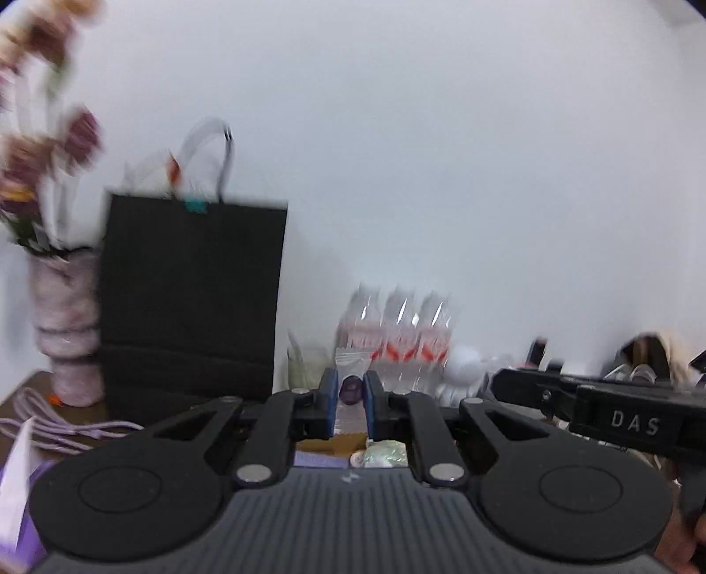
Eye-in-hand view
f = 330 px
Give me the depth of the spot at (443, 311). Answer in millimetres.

Measured from the camera, the spot at (443, 311) is 551 millimetres away.

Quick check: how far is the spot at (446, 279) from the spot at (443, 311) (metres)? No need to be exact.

The Euclidean distance from the spot at (446, 279) to the spot at (443, 311) measures 0.06 metres.

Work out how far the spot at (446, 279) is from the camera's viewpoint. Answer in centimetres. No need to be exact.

In this image, the depth of the spot at (446, 279) is roughly 57 centimetres.

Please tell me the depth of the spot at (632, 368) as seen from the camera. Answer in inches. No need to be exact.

From the viewpoint of this photo, the spot at (632, 368) is 25 inches away.

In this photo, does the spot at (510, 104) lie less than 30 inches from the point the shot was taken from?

Yep.

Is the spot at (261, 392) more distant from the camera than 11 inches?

Yep.

